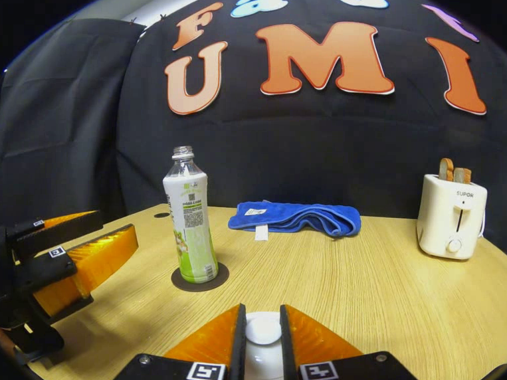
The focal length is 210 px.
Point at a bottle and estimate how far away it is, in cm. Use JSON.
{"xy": [185, 181], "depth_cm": 24.6}
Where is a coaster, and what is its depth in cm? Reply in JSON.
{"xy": [194, 287], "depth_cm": 29.2}
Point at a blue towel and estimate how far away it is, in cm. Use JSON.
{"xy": [335, 219], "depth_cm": 46.4}
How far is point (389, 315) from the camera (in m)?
0.194
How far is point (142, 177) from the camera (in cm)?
84.8
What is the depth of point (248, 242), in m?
0.463
